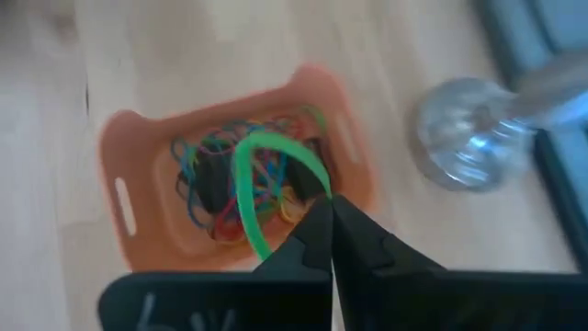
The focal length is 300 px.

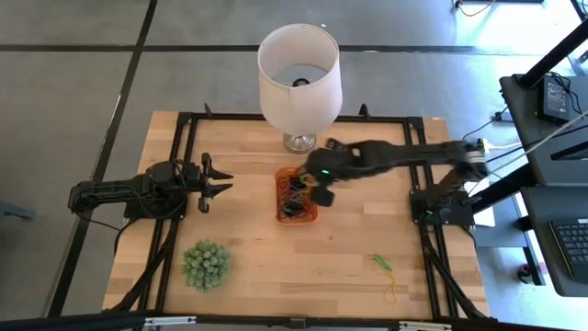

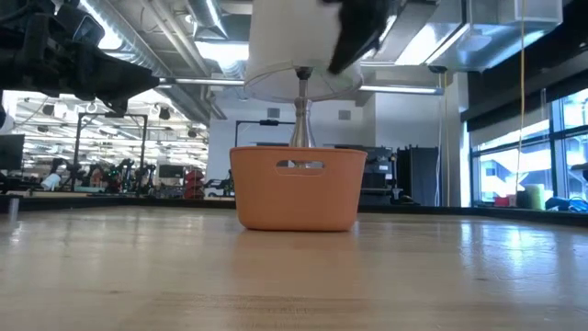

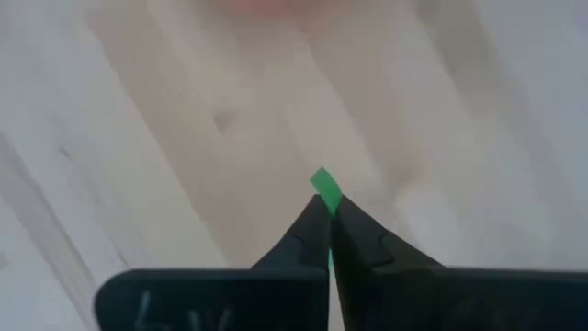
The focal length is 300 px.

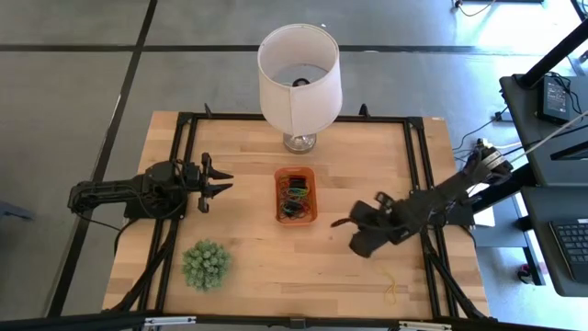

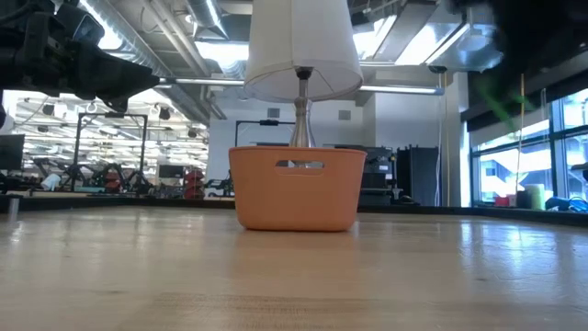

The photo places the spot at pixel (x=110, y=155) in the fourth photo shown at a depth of 22.4 cm.
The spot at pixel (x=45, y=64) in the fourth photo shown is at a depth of 22.0 cm.
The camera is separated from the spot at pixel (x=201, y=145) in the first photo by 29.7 cm.
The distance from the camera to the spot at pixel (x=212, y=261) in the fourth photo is 23.2 cm.
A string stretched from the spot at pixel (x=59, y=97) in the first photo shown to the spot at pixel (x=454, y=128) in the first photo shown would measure 42.0 cm.
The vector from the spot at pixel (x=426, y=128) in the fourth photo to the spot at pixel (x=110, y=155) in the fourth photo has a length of 25.3 cm.
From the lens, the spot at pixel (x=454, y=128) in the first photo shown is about 32.0 cm away.
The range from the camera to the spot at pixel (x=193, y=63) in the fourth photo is 23.1 cm.
